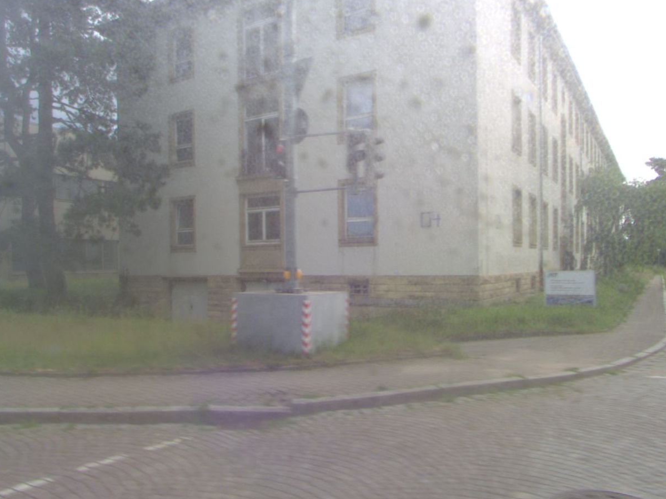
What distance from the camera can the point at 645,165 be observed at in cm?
7726

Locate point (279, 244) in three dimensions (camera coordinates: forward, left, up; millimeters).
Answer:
(20461, 2018, 169)

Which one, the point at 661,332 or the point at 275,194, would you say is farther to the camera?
the point at 275,194

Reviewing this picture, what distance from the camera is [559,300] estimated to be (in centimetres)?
1547

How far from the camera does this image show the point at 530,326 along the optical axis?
12742 mm

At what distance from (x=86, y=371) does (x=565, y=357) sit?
301 inches

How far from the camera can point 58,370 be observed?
767 cm

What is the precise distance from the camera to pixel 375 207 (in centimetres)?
1846

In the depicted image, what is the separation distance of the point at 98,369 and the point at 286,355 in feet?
8.87

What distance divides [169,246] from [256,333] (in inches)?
642

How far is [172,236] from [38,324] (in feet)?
43.0

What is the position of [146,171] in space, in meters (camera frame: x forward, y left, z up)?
(20.43, 6.99, 2.81)

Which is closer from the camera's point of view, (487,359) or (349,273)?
(487,359)

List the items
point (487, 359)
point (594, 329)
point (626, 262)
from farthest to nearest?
point (626, 262), point (594, 329), point (487, 359)

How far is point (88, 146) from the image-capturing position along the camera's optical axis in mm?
17211

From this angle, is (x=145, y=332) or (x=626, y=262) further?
(x=626, y=262)

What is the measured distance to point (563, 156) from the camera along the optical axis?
101ft

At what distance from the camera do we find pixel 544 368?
811 centimetres

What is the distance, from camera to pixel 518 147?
2157 cm

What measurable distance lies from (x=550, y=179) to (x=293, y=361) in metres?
23.2

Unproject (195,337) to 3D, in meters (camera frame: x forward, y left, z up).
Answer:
(8.85, 2.24, -1.38)

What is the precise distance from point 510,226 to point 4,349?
16.7 m

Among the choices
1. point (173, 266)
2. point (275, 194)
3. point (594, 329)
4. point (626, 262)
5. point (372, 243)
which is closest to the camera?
point (594, 329)
